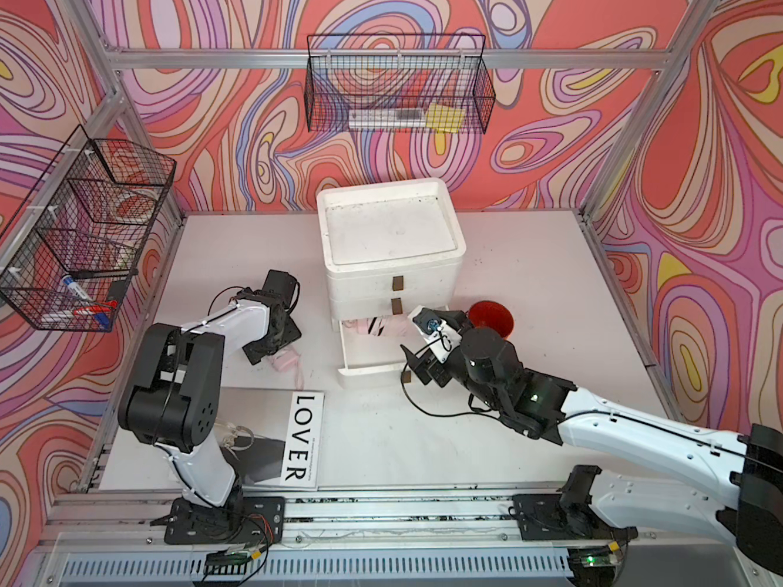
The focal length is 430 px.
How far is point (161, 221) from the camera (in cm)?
119.3
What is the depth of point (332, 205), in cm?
90.1
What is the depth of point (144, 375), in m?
0.493
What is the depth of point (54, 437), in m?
0.784
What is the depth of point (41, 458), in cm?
74.7
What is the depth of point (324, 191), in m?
0.890
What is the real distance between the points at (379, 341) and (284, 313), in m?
0.277
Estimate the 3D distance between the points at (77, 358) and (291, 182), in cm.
64.2
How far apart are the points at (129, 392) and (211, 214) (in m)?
0.840
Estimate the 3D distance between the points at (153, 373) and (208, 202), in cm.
82.6
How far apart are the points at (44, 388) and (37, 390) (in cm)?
1.9
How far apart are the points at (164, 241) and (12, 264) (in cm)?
58.2
